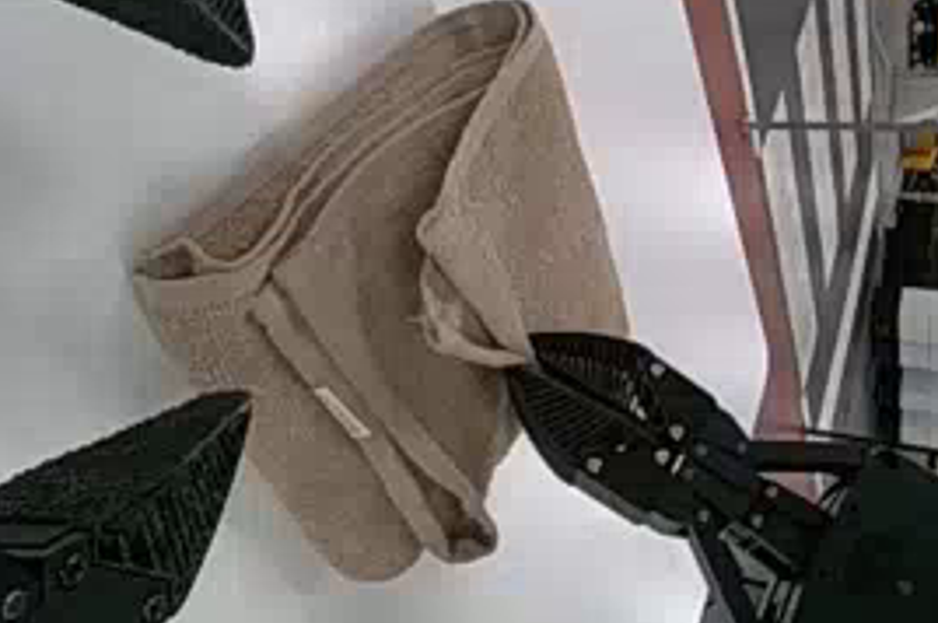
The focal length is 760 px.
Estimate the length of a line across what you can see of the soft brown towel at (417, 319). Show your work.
Real size: about 19.3 cm
Endpoints: (252, 444), (591, 190)
Apparent size = sqrt((591 - 252)^2 + (444 - 190)^2) = 424 px
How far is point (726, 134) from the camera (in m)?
3.396
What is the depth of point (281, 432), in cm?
28.2
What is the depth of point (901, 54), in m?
8.141
